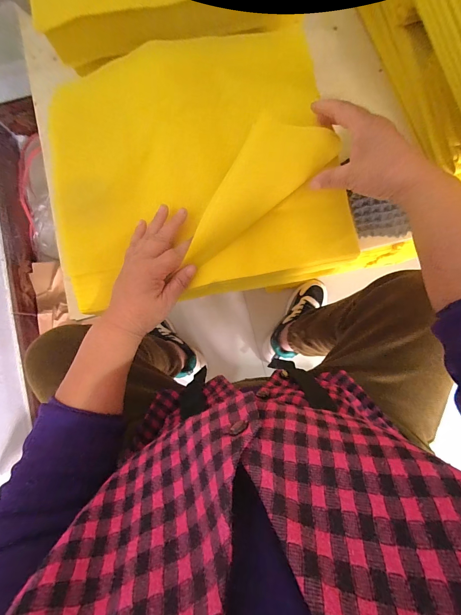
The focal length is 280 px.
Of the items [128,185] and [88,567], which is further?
[128,185]

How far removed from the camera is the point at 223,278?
0.347m

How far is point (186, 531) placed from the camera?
0.171 meters

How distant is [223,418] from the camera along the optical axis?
0.718 ft

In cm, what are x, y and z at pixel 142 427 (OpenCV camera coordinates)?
(-12.2, 16.7, 39.6)

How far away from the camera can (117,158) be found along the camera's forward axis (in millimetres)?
367

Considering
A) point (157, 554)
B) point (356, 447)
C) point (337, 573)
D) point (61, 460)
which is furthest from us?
point (61, 460)

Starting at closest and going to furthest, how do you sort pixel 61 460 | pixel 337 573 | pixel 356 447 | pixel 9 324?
pixel 337 573 < pixel 356 447 < pixel 61 460 < pixel 9 324

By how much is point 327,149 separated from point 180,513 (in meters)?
0.383

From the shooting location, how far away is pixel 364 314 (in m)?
0.468

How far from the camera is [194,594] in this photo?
5.63 inches

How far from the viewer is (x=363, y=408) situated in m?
0.365

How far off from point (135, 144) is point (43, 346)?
0.300 m

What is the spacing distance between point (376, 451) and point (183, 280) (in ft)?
0.796

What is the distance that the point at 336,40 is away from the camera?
473mm

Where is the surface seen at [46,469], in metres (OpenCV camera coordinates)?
(-0.169, 0.149, 0.262)

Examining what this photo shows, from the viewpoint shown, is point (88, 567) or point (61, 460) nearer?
point (88, 567)

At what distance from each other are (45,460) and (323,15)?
0.726 metres

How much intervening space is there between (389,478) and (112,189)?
40.2 cm

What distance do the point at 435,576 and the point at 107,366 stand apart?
286 millimetres

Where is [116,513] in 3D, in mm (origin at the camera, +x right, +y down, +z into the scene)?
(-80, 144, 198)

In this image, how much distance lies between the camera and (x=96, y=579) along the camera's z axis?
163 millimetres
